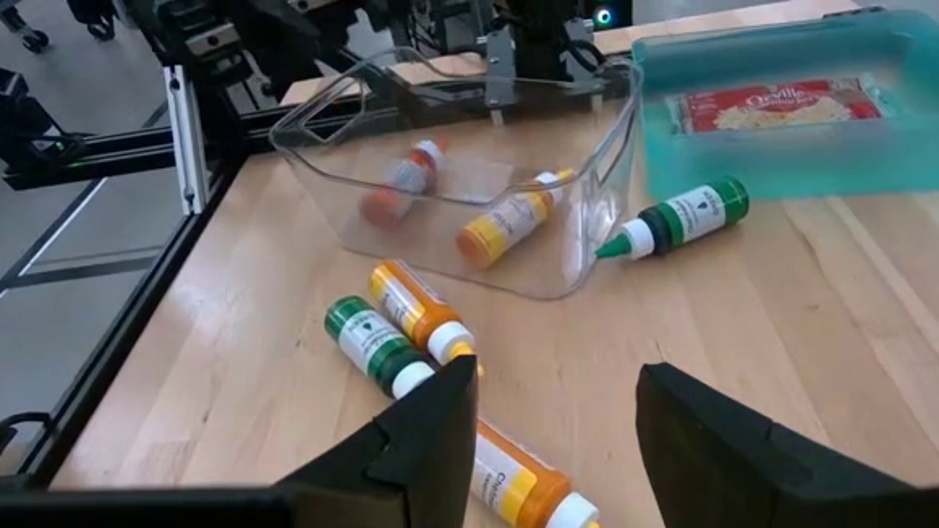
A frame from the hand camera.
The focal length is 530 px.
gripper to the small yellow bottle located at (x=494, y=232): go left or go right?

left

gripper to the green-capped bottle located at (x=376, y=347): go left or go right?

left

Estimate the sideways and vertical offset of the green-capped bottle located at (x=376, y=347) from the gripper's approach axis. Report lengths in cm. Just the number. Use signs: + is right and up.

[-9.7, -9.5]

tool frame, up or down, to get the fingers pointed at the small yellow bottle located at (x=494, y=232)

down

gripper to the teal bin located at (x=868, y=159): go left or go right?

right

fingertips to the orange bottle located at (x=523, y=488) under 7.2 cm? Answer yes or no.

no

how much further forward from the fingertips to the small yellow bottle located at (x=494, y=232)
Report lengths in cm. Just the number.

24.1

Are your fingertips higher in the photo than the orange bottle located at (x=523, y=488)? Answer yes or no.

yes

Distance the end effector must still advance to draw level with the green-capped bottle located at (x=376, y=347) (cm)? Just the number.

20.1

